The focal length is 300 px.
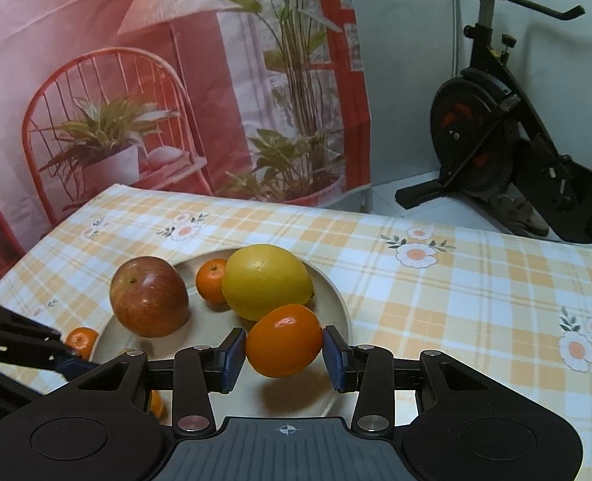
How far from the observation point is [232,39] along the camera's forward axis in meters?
0.588

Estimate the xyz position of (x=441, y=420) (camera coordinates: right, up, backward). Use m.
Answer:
(0.032, -0.038, -0.052)

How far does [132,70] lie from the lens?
0.516 metres

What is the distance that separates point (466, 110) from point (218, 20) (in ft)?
2.895

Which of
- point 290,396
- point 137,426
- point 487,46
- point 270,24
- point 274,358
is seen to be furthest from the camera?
point 487,46

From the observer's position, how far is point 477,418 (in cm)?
5.0

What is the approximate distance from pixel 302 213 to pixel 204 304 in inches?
6.45

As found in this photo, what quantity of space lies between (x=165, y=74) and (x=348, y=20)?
1.667ft

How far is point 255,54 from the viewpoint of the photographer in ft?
2.072

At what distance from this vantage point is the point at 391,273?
0.249 metres

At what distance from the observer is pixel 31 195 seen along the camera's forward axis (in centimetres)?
50.8

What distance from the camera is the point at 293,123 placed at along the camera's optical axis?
767 millimetres

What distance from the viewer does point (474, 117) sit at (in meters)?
0.892

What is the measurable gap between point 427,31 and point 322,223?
1.255m

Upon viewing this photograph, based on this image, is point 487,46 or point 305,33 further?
point 487,46

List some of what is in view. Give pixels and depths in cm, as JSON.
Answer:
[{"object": "printed backdrop", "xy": [135, 79], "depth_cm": 52.8}, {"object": "exercise bike", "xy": [503, 148], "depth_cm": 83.3}, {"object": "apple", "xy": [149, 297], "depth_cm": 19.2}, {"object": "orange fruit", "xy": [284, 340], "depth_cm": 12.7}, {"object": "lemon", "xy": [267, 281], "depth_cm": 19.3}]

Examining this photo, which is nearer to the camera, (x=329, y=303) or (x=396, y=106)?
(x=329, y=303)

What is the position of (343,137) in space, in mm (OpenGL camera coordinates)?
(138, 302, -850)
